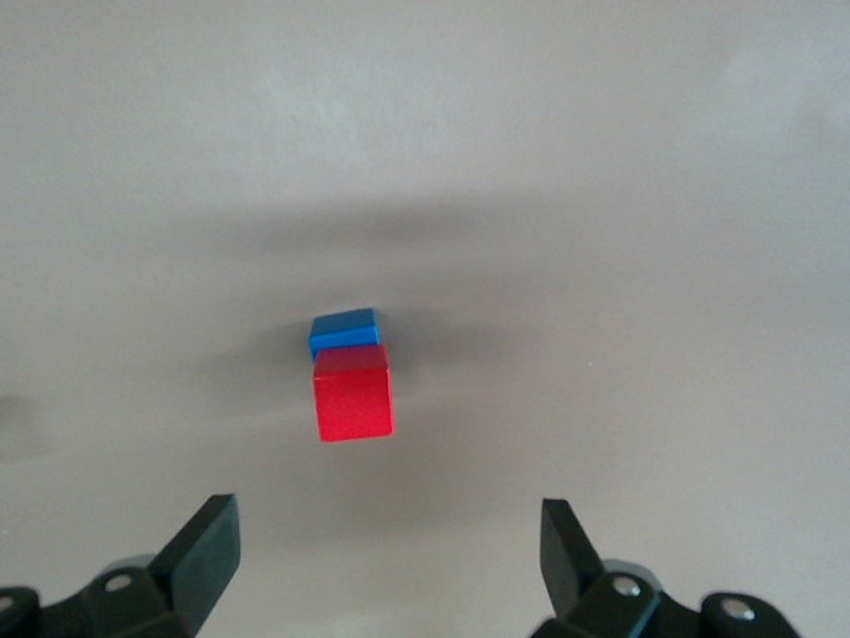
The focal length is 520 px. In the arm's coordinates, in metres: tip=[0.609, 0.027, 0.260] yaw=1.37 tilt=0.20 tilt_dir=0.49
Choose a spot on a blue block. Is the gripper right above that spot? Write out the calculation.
Blue block: at (349, 328)
Where the gripper would land: (371, 324)
Offset right in the picture ~ -0.016 m
Offset up in the picture ~ -0.003 m
Picture right, in the arm's axes = (cos(yaw), sin(yaw)) = (cos(1.37), sin(1.37)) = (0.199, 0.980)
Picture up, in the arm's axes = (-sin(yaw), cos(yaw)) = (-0.980, 0.199)
Move = offset right * picture right + offset up * picture up = -0.016 * (0.199, 0.980) + (-0.003) * (-0.980, 0.199) = (0.000, -0.016) m
Goal = tip + move = (0.609, 0.027) + (0.000, -0.016) = (0.609, 0.011) m
Distance to move = sqrt(0.000**2 + (-0.016)**2) = 0.016 m
Lined up (within 0.02 m)? 0.016 < 0.02, so yes
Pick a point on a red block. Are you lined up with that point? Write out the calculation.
Red block: at (352, 386)
Where the gripper would land: (371, 324)
Offset right in the picture ~ -0.015 m
Offset up in the picture ~ -0.025 m
Picture right, in the arm's axes = (cos(yaw), sin(yaw)) = (cos(1.37), sin(1.37)) = (0.199, 0.980)
Picture up, in the arm's axes = (-sin(yaw), cos(yaw)) = (-0.980, 0.199)
Move = offset right * picture right + offset up * picture up = -0.015 * (0.199, 0.980) + (-0.025) * (-0.980, 0.199) = (0.022, -0.020) m
Goal = tip + move = (0.609, 0.027) + (0.022, -0.020) = (0.631, 0.007) m
Distance to move = sqrt(0.022**2 + (-0.020)**2) = 0.030 m
Lined up (within 0.02 m)? 0.030 >= 0.02, so no
